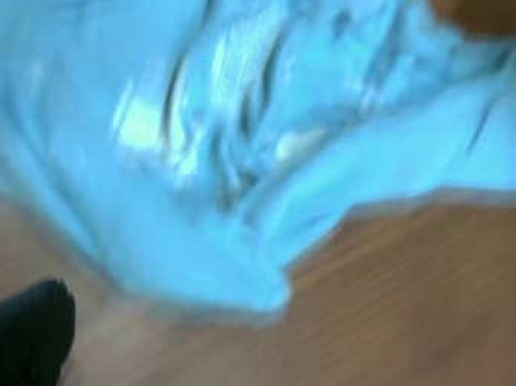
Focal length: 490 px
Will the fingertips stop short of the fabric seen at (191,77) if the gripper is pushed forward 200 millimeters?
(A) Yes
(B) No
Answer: (A)
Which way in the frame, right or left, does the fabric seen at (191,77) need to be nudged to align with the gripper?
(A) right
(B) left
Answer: (A)
